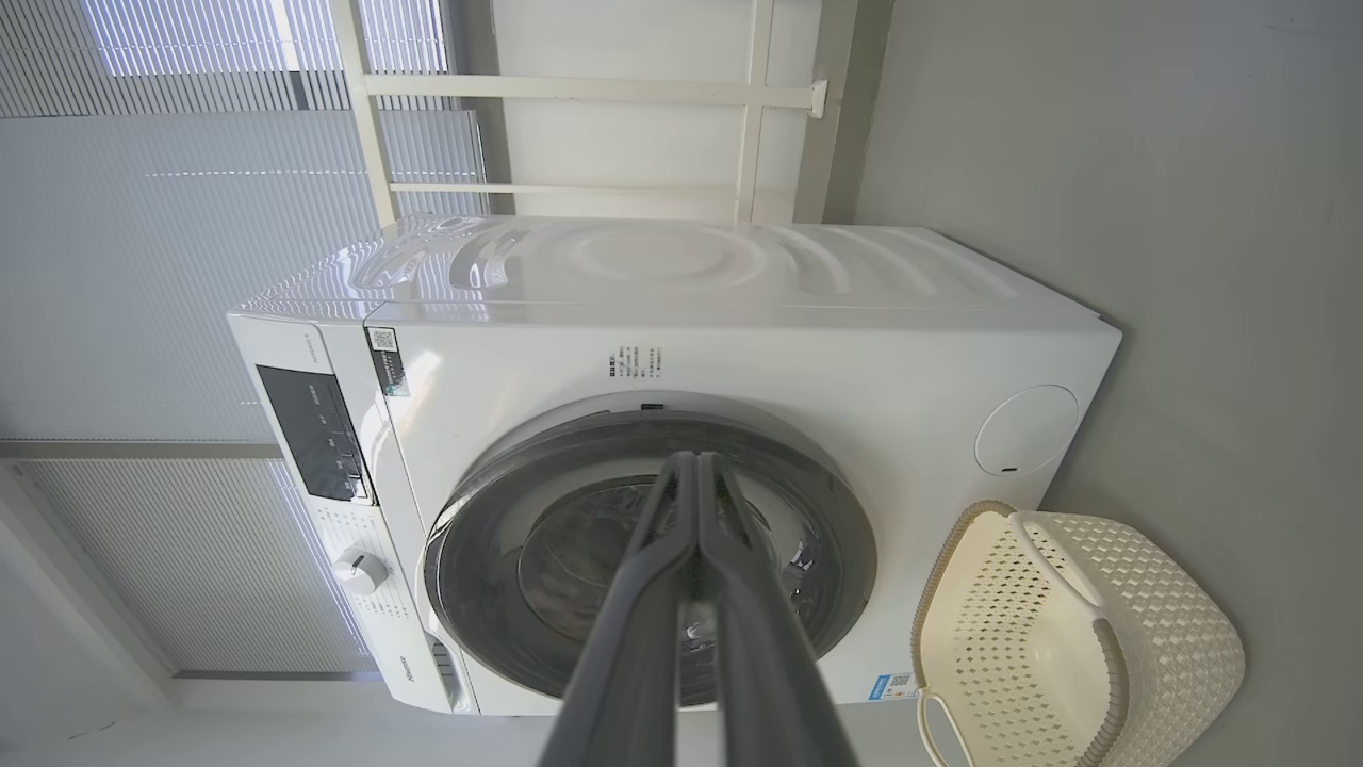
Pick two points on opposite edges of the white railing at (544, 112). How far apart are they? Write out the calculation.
Actual size ≈ 93.5 cm
Edge pixels: (354, 112), (822, 112)
Size in the image = 822 − 354 = 468 px
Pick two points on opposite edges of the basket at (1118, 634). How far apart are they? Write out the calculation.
Actual size ≈ 29.8 cm
Edge pixels: (913, 634), (1236, 634)
Size in the image = 1236 − 913 = 323 px
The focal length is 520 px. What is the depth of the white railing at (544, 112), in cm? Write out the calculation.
Depth = focal length × actual size ÷ size in the image = 520 × 93.5 ÷ 468 = 103.9 cm
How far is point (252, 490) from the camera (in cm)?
157.1
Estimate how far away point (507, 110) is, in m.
1.104
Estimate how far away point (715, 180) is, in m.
1.199
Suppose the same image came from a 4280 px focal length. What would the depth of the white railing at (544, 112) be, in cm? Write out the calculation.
Depth = focal length × actual size ÷ size in the image = 4280 × 93.5 ÷ 468 = 855.1 cm
